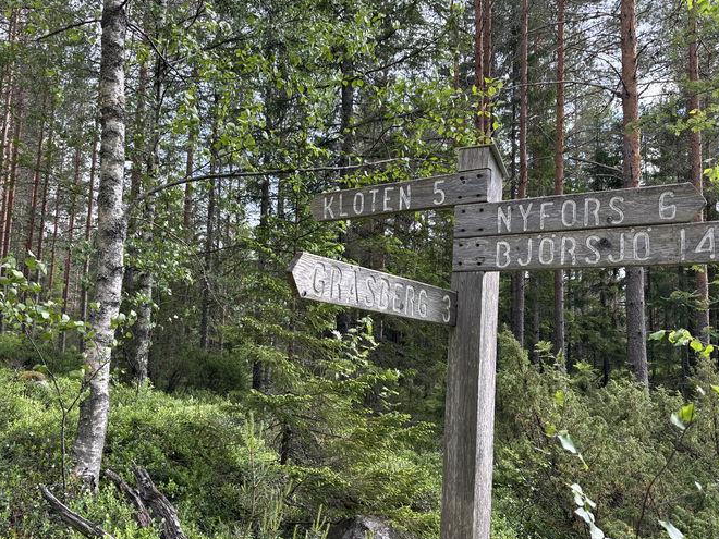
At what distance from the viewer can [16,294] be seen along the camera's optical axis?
3.07m

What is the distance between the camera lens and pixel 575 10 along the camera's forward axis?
47.4ft

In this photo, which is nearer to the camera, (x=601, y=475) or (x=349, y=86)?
(x=601, y=475)

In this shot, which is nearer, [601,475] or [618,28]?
[601,475]

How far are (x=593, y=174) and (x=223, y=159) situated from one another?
15.0 metres

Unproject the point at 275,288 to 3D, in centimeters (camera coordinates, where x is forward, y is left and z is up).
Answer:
(615, 96, -21)

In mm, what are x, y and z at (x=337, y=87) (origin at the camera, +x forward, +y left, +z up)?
(8766, 365, 3015)

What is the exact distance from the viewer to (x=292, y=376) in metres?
5.71

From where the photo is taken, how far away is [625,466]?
5.41 meters

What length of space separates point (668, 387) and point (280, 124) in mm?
16908

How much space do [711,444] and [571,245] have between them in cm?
416

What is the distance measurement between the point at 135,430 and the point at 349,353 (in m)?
2.62

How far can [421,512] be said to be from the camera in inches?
227

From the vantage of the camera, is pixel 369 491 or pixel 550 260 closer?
pixel 550 260

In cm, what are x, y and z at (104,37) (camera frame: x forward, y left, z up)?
(519, 248, 226)

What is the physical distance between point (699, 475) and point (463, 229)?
4.47 meters

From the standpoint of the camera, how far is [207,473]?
18.8ft

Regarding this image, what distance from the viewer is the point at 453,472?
2.82 metres

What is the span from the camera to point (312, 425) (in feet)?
18.7

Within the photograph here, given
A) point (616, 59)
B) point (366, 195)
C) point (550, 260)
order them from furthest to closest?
1. point (616, 59)
2. point (366, 195)
3. point (550, 260)

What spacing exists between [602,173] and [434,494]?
16.4m

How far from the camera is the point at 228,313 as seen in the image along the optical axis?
32.5 feet

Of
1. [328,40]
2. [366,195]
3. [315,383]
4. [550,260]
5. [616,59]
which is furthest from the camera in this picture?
[616,59]
